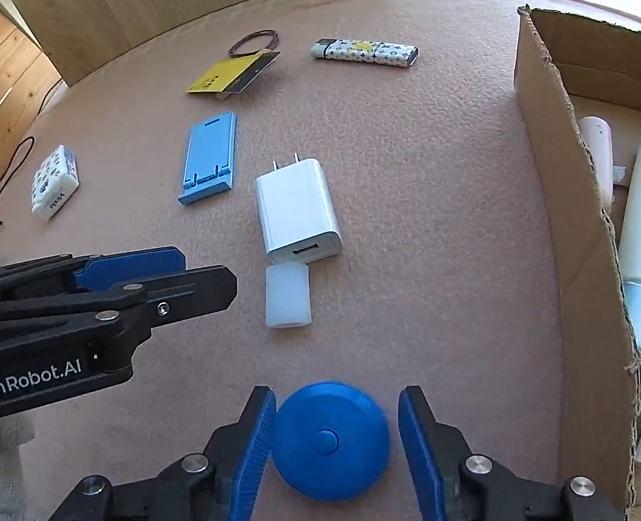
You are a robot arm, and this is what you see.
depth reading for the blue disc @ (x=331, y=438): 4.9 in
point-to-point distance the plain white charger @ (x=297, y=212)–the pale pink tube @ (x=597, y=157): 6.0 in
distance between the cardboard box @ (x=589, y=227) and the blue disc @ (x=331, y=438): 4.8 in
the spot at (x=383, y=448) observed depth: 4.8 in
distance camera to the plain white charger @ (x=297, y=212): 6.5 in
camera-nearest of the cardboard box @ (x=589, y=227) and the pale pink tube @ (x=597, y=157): the cardboard box
